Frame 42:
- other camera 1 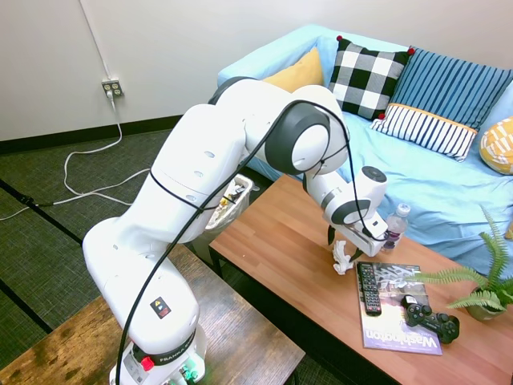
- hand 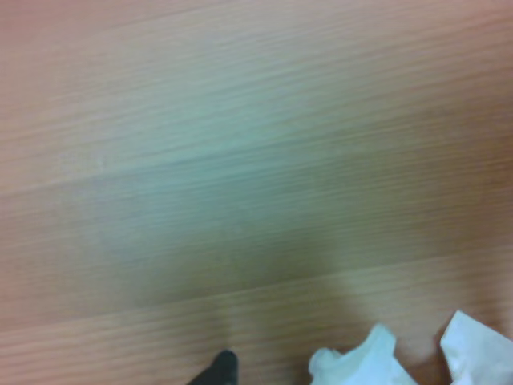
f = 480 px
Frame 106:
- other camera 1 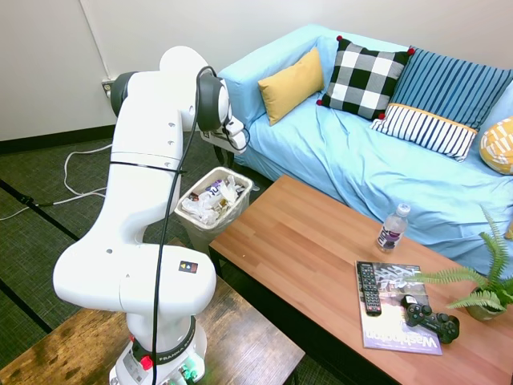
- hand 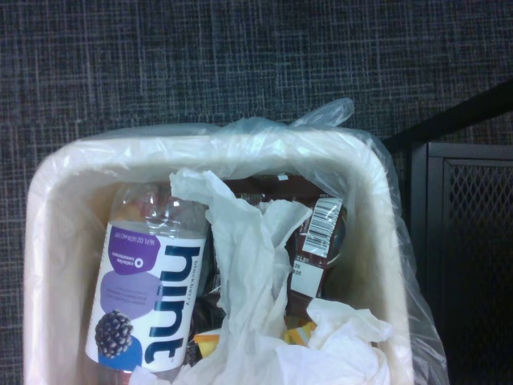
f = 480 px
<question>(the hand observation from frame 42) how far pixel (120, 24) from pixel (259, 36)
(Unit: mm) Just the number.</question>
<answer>48</answer>
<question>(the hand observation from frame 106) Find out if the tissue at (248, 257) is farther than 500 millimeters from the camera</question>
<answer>No.</answer>
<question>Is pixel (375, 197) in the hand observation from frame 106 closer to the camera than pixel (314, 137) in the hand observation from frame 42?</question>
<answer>No.</answer>
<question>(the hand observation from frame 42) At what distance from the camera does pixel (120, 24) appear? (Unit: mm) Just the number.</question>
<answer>167</answer>
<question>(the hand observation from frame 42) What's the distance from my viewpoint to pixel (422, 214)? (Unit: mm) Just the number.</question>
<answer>151</answer>
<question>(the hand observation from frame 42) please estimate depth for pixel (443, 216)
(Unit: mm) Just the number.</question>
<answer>151</answer>
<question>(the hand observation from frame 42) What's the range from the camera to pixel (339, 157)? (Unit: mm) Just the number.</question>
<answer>156</answer>
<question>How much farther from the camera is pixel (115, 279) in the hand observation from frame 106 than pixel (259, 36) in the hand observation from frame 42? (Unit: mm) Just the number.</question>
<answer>135</answer>
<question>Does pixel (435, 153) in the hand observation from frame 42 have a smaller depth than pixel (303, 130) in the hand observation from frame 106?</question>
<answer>Yes.</answer>
